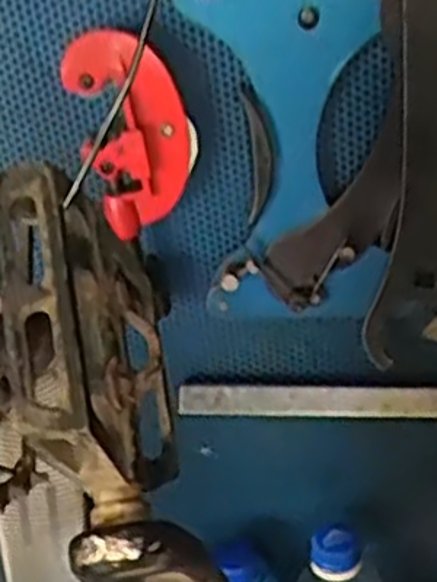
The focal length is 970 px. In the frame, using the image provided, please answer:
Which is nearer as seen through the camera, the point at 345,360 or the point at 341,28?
the point at 341,28

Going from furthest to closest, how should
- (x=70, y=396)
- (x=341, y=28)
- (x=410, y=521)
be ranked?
1. (x=410, y=521)
2. (x=341, y=28)
3. (x=70, y=396)

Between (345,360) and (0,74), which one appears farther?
(345,360)

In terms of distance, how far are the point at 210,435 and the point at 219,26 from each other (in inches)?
9.96

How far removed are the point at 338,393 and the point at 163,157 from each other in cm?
17.3

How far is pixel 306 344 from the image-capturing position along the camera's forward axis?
0.566 m

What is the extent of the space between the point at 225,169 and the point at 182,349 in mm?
121

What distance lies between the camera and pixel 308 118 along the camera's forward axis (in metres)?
0.497

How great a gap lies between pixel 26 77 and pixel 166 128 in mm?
83

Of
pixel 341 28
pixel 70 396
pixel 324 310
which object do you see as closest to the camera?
pixel 70 396

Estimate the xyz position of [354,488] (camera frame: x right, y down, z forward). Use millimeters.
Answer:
(89, 129, 620)

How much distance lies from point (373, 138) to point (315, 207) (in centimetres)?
4.5

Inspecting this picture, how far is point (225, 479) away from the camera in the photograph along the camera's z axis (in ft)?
2.071

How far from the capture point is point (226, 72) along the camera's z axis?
0.486 meters

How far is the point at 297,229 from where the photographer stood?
0.521 m

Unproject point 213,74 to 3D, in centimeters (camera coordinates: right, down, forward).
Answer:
(-0.2, -10.4, 48.7)

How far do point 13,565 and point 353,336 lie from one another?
0.272 metres

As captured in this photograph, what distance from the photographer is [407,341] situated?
22.08 inches

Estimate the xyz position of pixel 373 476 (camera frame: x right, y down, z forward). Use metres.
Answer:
(0.100, 0.119, 0.610)

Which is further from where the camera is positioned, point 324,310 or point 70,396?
point 324,310

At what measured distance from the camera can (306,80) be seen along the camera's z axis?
0.487 metres

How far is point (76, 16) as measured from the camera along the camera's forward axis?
0.494m

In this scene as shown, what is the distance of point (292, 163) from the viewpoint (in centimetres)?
50.6
